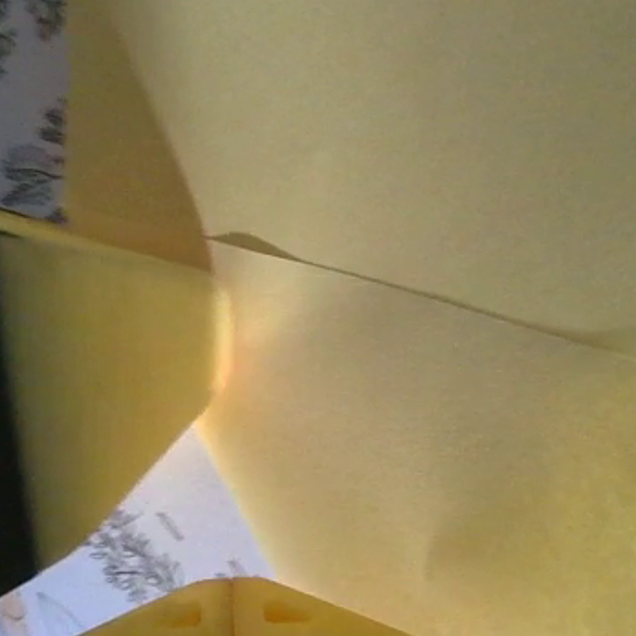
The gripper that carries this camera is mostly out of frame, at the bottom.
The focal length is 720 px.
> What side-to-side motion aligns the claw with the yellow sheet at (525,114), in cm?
3.0 centimeters right, approximately.
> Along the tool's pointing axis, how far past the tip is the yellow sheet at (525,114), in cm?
That'd be 0.6 centimeters.
